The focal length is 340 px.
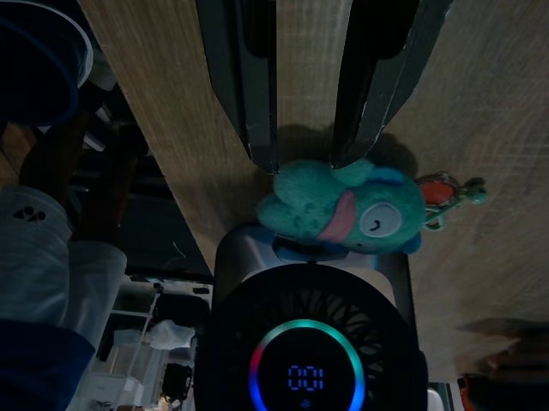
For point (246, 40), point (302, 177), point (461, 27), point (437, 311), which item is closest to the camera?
point (246, 40)

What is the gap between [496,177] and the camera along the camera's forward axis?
0.216 meters

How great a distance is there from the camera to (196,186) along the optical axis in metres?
0.245

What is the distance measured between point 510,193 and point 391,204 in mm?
98

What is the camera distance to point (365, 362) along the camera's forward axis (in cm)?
21.2

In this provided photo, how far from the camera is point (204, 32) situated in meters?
0.064

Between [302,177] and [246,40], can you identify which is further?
[302,177]

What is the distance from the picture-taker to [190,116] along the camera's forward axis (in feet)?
0.620

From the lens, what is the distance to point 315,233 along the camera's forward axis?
0.215 meters

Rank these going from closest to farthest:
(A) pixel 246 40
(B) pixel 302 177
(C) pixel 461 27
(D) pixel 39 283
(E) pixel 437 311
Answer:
(A) pixel 246 40 → (C) pixel 461 27 → (B) pixel 302 177 → (E) pixel 437 311 → (D) pixel 39 283

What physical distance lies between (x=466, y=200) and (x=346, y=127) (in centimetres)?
17.5

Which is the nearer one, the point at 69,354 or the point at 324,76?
the point at 324,76

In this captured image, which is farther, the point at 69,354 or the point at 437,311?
the point at 69,354

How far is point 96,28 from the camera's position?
0.151 meters

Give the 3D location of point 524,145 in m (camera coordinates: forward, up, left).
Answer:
(0.190, 0.037, -0.139)

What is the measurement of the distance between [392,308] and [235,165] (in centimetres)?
13.4

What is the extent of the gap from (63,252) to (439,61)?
2.791ft

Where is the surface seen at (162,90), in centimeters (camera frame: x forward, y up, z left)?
(17.6, 6.2, 5.7)

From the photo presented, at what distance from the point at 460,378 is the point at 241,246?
84.9cm

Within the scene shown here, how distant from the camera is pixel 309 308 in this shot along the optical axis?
0.731 ft

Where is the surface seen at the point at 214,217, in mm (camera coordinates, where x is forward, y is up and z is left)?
(280, -6, 49)

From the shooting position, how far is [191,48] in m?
0.154

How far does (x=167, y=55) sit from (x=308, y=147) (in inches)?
3.46
